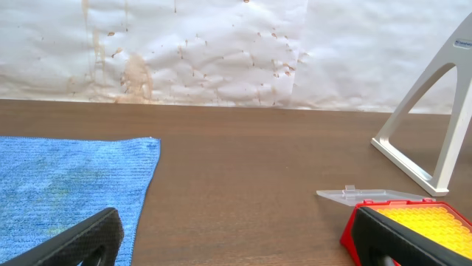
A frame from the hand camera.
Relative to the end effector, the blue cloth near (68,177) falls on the left.
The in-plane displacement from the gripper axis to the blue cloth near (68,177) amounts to 24.9 centimeters left and 13.6 centimeters down.
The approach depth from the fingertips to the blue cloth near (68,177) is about 19.3 centimeters.
